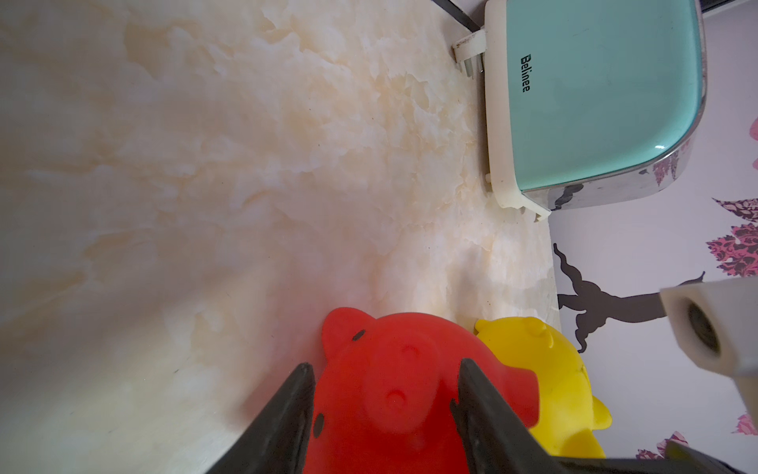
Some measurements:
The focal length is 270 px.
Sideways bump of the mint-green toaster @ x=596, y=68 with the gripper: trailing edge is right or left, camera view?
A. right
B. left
B
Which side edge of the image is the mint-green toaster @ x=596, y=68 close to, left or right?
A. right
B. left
A
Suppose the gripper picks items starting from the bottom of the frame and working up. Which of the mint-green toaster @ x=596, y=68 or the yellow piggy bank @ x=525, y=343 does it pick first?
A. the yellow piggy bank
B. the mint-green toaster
A
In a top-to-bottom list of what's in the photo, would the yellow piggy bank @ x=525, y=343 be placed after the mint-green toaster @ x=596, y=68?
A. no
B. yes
B
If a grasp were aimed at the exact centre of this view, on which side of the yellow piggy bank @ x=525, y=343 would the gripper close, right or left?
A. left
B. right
A
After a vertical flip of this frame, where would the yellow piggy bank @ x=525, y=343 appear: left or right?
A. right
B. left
A
